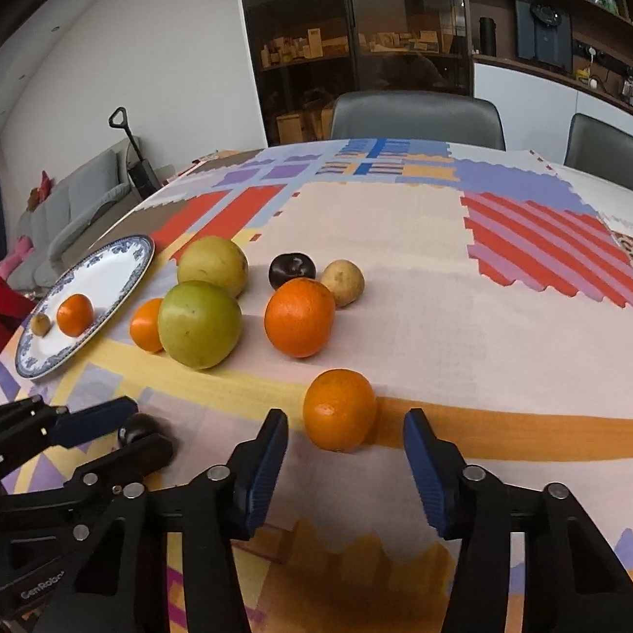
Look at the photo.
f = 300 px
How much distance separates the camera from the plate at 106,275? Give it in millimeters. roughly 256 millimeters
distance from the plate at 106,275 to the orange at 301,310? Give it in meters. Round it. roughly 0.28 meters
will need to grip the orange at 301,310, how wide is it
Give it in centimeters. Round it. roughly 3 centimeters
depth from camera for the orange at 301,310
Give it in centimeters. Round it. roughly 14 centimeters
